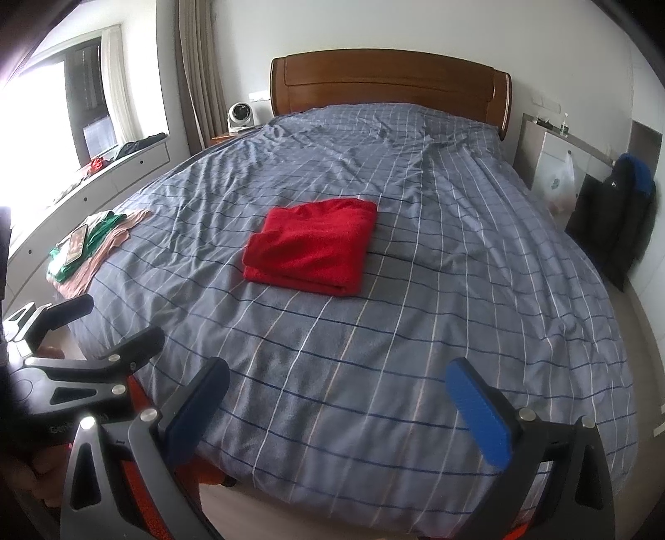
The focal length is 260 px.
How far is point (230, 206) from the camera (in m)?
0.557
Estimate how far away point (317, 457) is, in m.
0.216
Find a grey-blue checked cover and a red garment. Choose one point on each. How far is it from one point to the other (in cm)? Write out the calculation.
Grey-blue checked cover: at (457, 291), depth ≈ 35.6 cm
Red garment: at (312, 245), depth ≈ 36.3 cm
Gap across the image ≈ 22.8 cm
Depth gap = 36.3 − 35.6 = 0.7 cm
Total distance = √(gap across the image² + depth gap²) = √(22.8² + 0.7²) = 22.8 cm
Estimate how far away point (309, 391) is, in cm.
25.7
